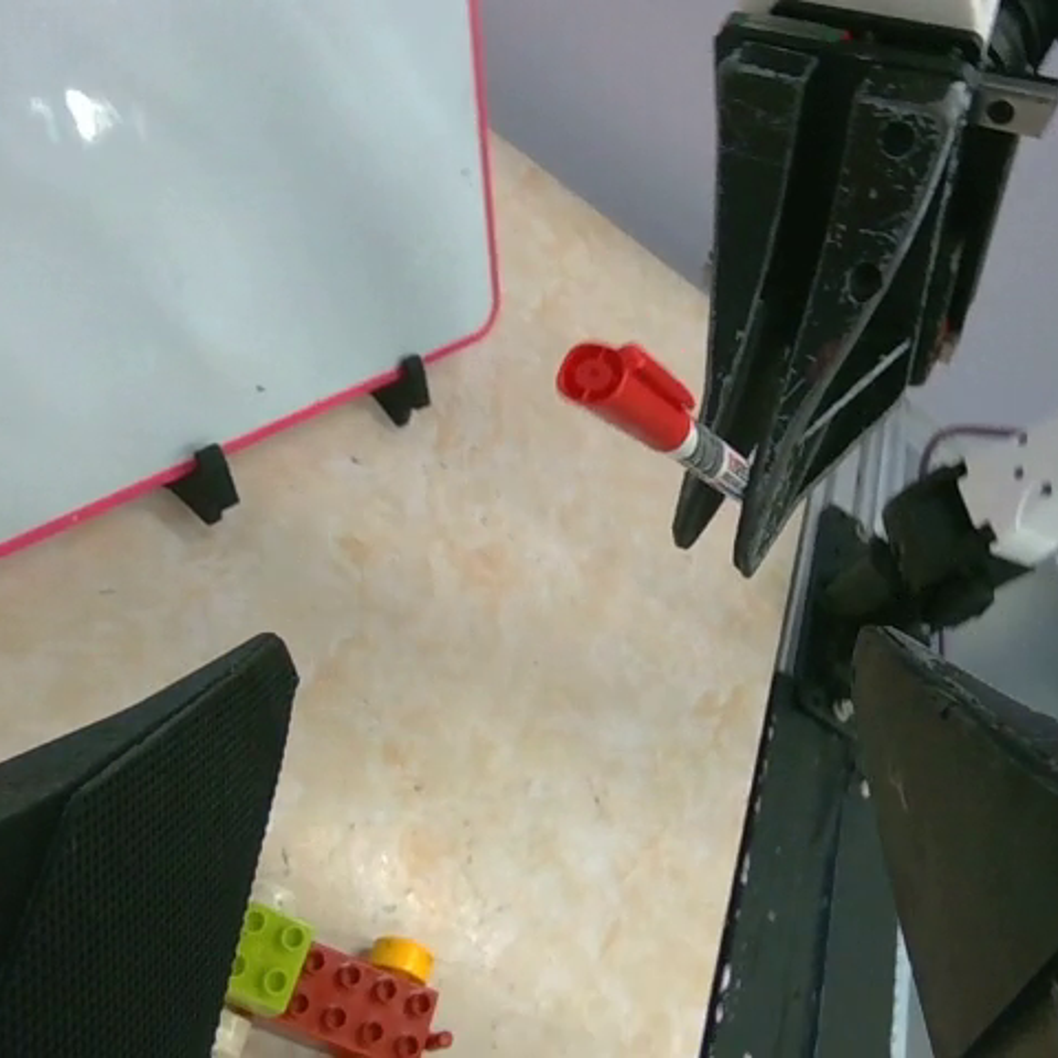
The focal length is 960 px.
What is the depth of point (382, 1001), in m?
0.380
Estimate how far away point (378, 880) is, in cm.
43.2
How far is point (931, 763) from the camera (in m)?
0.115
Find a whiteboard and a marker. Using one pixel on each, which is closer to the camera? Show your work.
Whiteboard: at (139, 208), depth ≈ 40.2 cm
Marker: at (613, 380), depth ≈ 16.2 cm
Comparison: 16.2 < 40.2
Closer: marker
